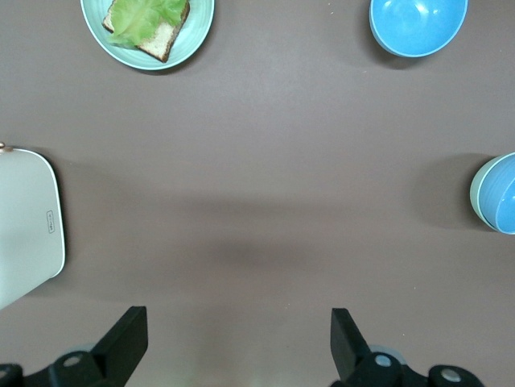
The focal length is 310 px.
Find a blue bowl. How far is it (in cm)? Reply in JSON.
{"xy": [497, 187], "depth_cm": 45.5}
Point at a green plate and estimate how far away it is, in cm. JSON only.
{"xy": [195, 28], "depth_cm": 47.8}
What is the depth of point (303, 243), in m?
0.557
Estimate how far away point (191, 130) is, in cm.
51.8
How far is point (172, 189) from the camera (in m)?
0.540
